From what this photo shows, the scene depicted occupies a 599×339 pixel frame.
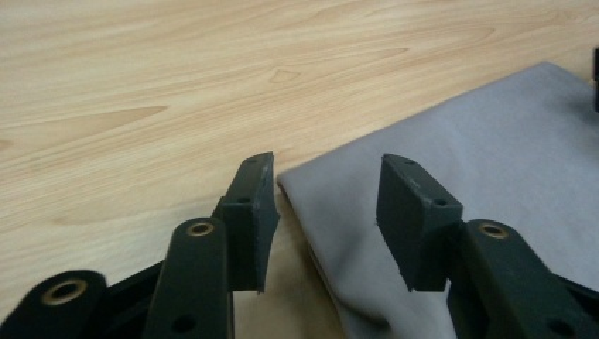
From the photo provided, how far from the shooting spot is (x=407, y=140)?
0.179 meters

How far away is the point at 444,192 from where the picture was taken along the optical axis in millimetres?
79

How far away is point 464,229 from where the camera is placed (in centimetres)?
7.0

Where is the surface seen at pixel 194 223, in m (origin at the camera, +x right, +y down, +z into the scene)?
(-0.025, 0.013, 0.074)

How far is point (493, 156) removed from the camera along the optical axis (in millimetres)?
180

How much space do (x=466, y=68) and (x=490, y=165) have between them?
91mm

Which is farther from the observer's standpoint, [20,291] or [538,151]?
[538,151]

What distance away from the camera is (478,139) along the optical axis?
0.186 metres

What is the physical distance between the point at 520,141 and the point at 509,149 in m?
0.013

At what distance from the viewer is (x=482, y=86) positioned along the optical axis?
0.215m

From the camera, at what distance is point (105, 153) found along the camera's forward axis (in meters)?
0.150

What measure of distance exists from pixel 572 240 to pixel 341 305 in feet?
0.417

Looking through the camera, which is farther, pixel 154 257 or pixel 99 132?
pixel 99 132

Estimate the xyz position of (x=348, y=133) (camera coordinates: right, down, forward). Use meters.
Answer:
(0.028, -0.021, 0.177)

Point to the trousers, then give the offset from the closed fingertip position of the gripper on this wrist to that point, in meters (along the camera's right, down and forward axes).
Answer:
(495, 163), offset (0.104, -0.011, 0.064)

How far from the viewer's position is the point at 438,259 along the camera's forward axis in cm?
7.5

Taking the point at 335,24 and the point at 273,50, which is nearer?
the point at 273,50

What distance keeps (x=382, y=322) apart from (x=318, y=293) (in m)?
0.027
